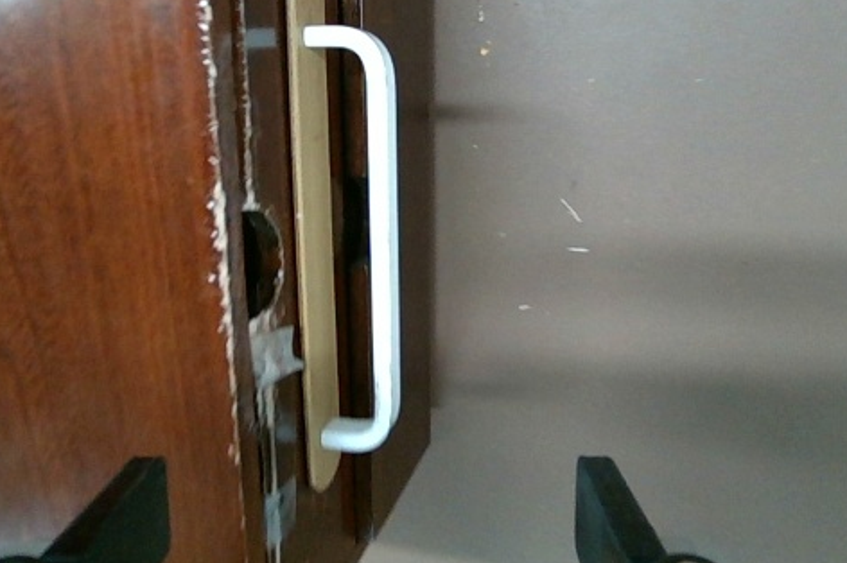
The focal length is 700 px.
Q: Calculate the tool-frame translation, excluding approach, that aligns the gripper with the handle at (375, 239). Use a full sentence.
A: To line the gripper up with the handle at (375, 239) in its own frame, it should move 5mm left and 44mm up.
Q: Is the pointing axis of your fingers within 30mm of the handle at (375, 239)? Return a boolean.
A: False
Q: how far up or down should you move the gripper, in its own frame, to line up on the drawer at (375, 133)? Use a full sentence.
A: The TCP, moving up or down in the gripper's own frame to center on the drawer at (375, 133), needs to go 83mm up.
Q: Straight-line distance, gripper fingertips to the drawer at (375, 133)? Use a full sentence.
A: The gap from the gripper tips to the drawer at (375, 133) is around 123mm.
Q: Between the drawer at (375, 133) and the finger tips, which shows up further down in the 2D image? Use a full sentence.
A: In the 2D image, the finger tips appear further down.
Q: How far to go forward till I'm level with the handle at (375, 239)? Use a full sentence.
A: The remaining forward travel before the fingers are even with the handle at (375, 239) is 96mm.
